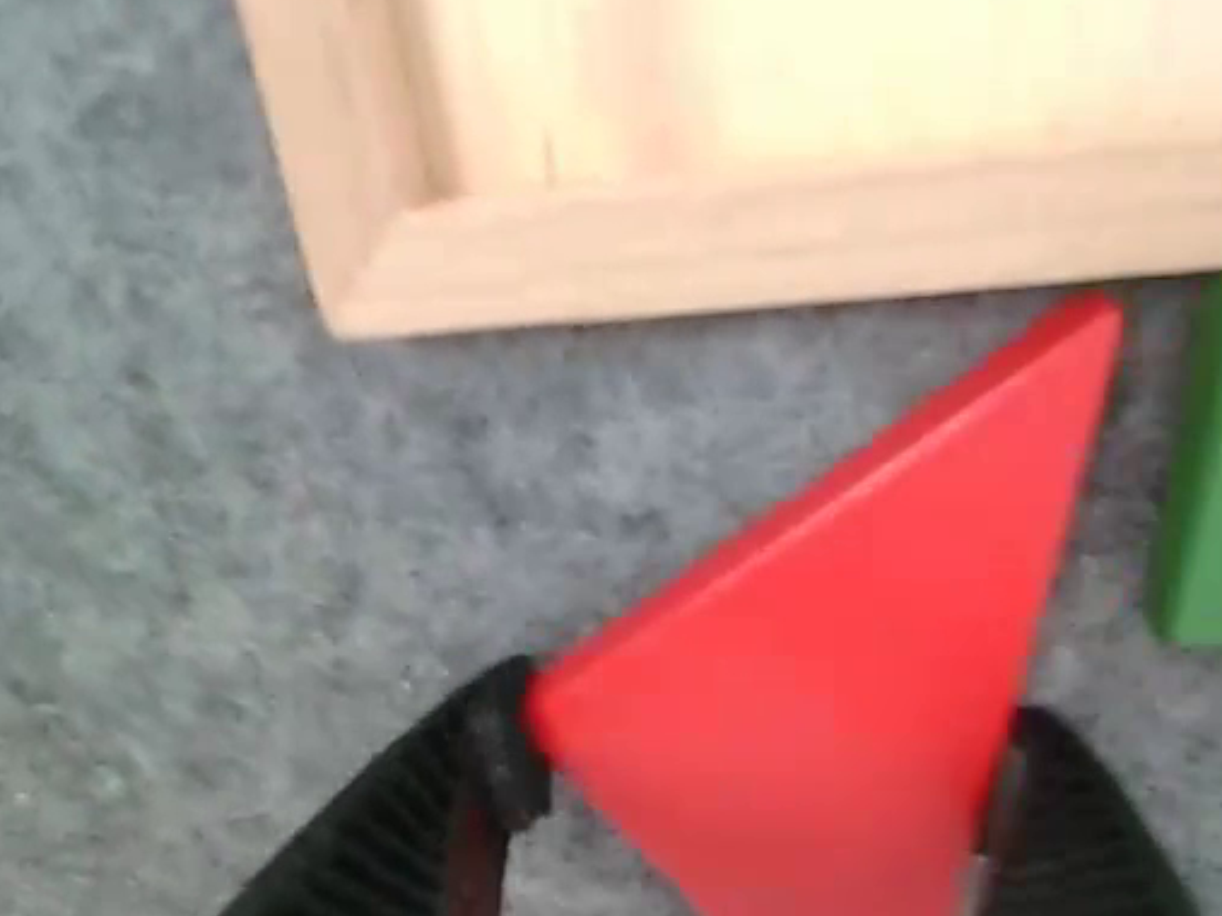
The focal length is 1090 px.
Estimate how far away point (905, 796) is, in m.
0.121
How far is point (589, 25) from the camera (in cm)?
9.3
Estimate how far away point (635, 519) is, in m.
0.116
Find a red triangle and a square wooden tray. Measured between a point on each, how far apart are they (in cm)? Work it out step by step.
Red triangle: pixel (784, 726), depth ≈ 11.8 cm
Square wooden tray: pixel (517, 141), depth ≈ 9.7 cm
Difference across the image ≈ 6.1 cm
Depth difference = 11.8 - 9.7 = 2.1 cm
Total distance = sqrt(difference across the image^2 + depth difference^2) = sqrt(6.1^2 + 2.1^2) = 6.5 cm
